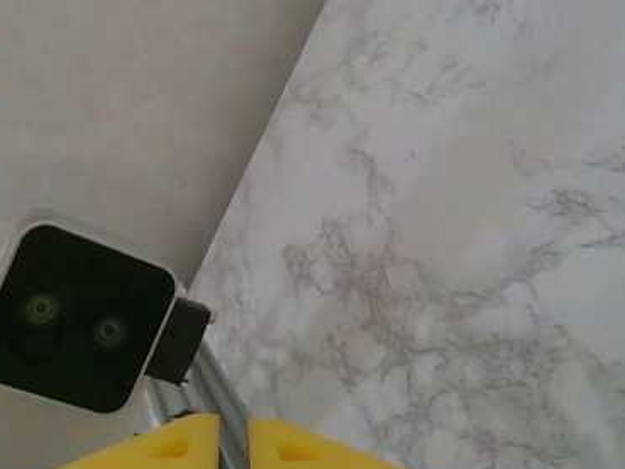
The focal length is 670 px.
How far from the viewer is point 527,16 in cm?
39.5

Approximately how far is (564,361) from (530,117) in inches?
5.27

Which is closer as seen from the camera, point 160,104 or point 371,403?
point 371,403

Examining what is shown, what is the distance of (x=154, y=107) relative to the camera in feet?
2.315

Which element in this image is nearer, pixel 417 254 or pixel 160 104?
pixel 417 254

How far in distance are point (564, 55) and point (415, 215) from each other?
4.75 inches

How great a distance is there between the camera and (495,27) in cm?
41.7

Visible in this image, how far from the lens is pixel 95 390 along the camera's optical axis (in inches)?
6.54

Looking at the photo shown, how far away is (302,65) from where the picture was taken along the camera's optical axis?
2.182 ft

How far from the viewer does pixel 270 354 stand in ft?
1.647

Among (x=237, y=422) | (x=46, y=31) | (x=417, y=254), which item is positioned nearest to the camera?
(x=417, y=254)

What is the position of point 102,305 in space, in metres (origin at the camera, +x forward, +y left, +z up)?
(0.163, 0.052, -0.018)

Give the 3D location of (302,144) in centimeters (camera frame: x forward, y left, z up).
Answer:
(59.3, 1.0, 8.0)

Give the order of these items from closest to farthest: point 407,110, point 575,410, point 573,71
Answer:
point 575,410 → point 573,71 → point 407,110

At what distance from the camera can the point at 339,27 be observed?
61.7cm

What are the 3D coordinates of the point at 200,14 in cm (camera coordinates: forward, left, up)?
(69.8, 12.0, 23.8)

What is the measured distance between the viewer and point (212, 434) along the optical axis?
85 mm

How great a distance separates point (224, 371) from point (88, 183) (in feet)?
0.913

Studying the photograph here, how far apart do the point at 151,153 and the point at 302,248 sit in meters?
0.276

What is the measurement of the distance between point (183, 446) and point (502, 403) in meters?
0.254

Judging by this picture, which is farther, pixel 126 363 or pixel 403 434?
pixel 403 434

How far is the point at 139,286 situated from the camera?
166 mm

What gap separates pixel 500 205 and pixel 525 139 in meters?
0.037
